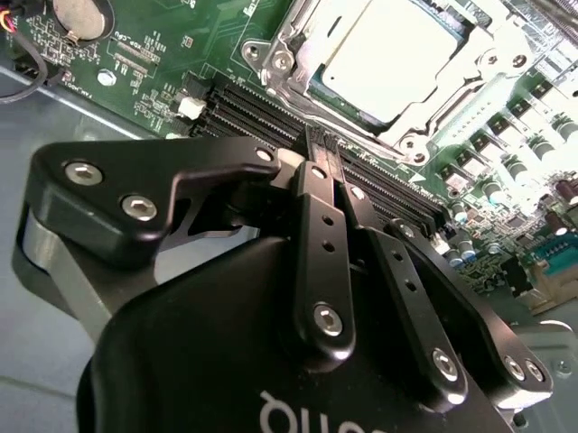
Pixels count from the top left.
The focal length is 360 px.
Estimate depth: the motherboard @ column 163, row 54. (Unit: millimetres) That's 157 mm.
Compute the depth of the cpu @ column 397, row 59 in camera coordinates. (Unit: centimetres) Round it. Approximately 14 cm.
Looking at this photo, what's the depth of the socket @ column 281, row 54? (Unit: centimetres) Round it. The camera is 15 cm from the socket @ column 281, row 54.
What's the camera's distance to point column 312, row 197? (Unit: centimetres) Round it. The depth is 11 cm.
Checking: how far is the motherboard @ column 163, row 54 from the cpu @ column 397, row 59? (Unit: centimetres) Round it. Looks like 10 cm.
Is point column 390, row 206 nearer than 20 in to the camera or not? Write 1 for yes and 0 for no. 1
